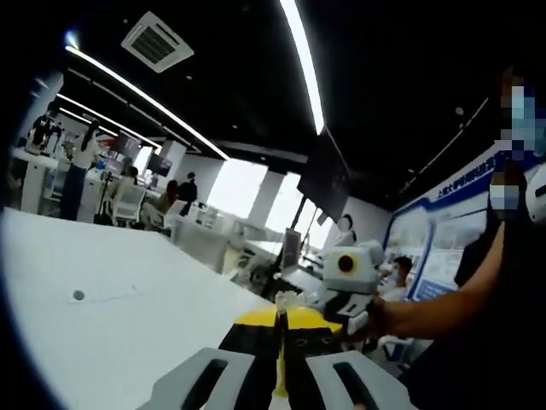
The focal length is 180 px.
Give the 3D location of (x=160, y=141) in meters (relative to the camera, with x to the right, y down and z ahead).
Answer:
(-4.303, -2.890, 4.853)

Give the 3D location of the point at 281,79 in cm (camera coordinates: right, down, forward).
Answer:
(-1.7, -196.9, 191.5)

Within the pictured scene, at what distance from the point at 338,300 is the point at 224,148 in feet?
17.500

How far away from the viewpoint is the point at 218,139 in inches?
175.22

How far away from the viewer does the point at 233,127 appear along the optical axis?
12.005ft

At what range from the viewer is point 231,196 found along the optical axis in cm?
524.1

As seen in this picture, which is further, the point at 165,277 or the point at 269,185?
the point at 269,185

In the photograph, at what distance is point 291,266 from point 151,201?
3.040 metres

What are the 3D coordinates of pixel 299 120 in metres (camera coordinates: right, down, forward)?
(0.308, -1.804, 2.798)

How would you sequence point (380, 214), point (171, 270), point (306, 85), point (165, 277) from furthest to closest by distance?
point (380, 214), point (306, 85), point (171, 270), point (165, 277)

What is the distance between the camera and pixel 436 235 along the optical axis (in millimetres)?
1678

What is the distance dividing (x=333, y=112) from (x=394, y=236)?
2772 mm

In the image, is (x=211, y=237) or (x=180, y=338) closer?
(x=180, y=338)

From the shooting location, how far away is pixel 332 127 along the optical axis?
2569mm

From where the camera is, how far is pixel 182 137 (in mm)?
4625

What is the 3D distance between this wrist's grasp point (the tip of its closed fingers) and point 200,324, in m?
0.443

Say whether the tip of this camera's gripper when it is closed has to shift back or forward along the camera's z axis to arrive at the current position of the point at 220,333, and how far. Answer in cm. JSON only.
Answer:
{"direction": "forward", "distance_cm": 29.4}

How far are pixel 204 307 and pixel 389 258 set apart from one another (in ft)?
11.832

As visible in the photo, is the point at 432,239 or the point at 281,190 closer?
the point at 432,239

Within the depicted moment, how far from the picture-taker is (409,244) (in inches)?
95.69

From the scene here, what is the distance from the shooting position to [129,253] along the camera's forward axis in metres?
0.557

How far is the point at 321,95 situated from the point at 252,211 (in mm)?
3867

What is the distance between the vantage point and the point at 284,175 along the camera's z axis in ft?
16.648

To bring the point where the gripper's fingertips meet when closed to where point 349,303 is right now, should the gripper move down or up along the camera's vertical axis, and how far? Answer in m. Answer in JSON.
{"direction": "down", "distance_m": 0.054}

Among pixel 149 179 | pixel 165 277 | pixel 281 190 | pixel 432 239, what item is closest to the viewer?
pixel 165 277

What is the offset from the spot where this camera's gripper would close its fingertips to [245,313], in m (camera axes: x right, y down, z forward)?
(-0.132, 0.278, 0.469)

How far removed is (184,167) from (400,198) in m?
6.829
